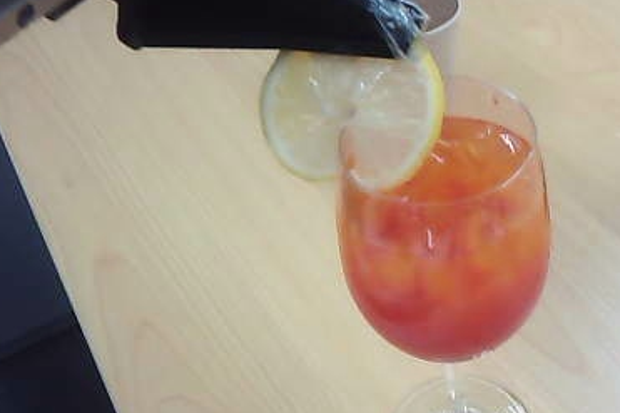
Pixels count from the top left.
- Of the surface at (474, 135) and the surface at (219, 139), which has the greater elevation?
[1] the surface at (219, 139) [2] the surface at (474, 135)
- 2
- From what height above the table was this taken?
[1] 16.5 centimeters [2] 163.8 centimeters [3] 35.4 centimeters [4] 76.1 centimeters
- 3
